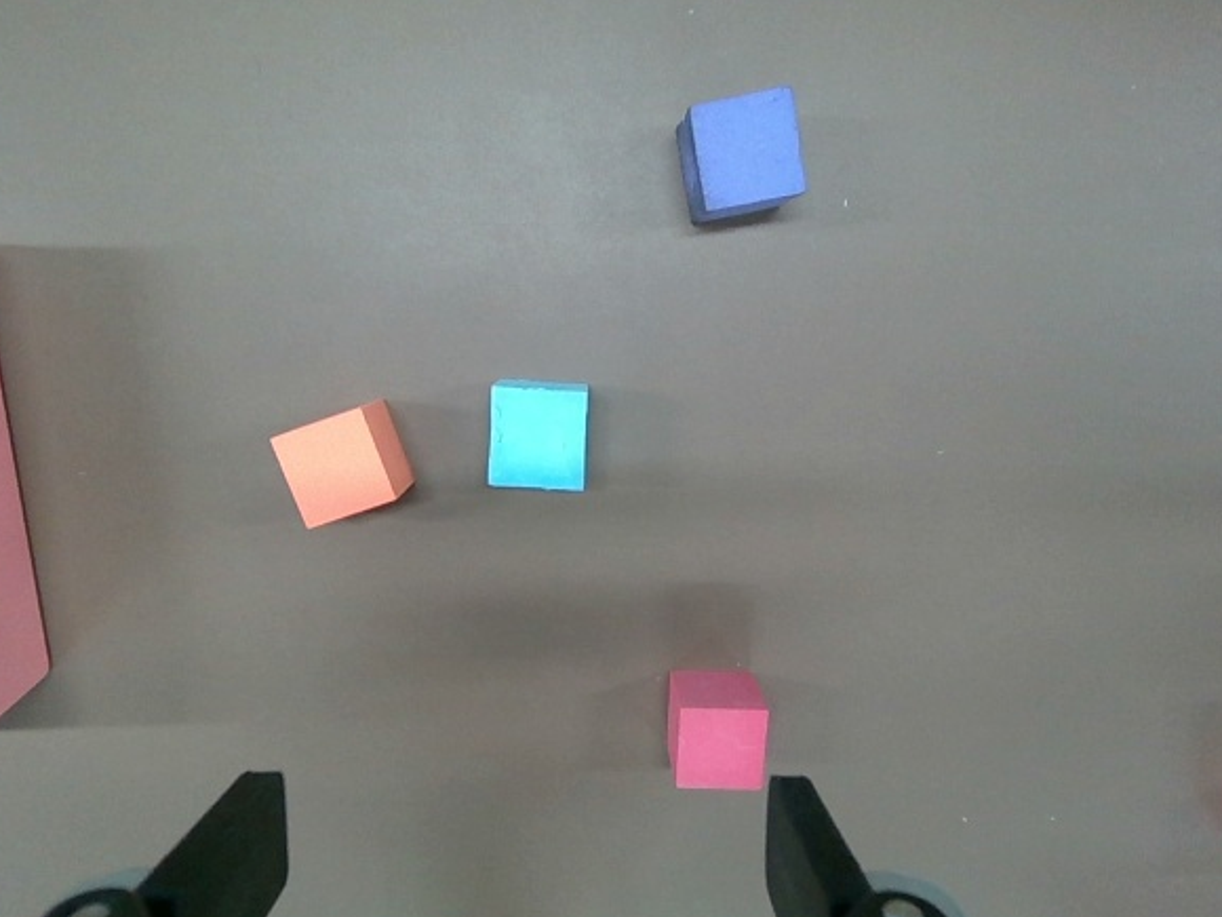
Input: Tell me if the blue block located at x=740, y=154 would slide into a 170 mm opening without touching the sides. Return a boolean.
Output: True
